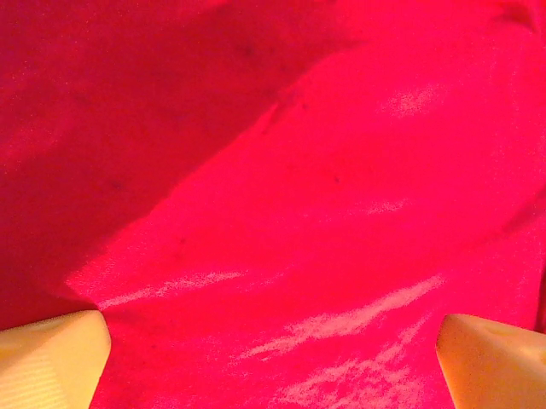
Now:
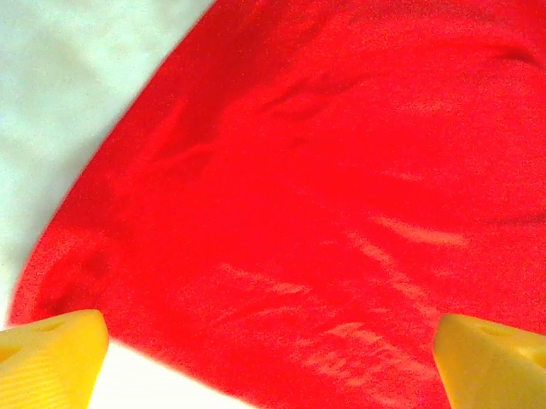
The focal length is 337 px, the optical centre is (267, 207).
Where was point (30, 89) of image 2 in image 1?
out of view
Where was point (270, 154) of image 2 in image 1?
hidden
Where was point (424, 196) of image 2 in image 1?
[371, 296]
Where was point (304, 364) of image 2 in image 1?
out of view
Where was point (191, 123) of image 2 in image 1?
out of view
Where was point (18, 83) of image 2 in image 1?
out of view
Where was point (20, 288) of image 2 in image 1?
out of view
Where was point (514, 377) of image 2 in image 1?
on the gripper
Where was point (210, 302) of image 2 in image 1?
out of view
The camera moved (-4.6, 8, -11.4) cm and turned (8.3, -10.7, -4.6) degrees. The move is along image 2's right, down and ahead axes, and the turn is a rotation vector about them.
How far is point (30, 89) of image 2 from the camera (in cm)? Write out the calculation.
Same point in image 1: out of view, so can't triangulate
Depth ≈ 14.8 cm
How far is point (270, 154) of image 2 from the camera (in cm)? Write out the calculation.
Same point in image 1: hidden, so can't triangulate
Depth ≈ 19.9 cm
